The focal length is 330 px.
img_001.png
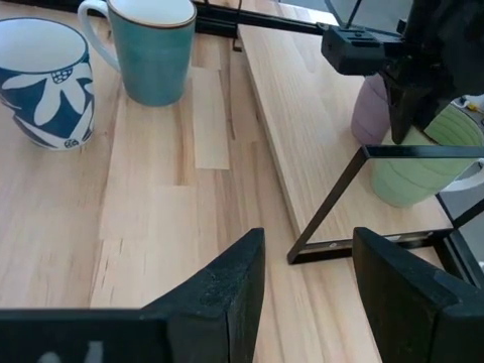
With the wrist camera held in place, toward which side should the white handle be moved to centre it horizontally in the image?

left

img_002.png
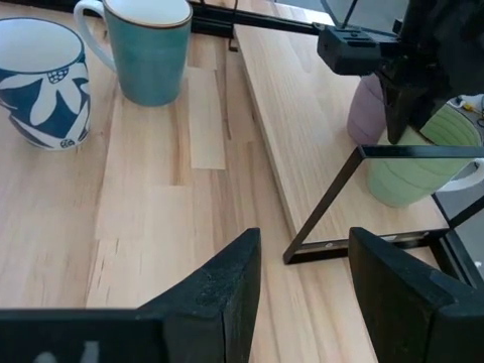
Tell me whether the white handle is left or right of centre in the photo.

right

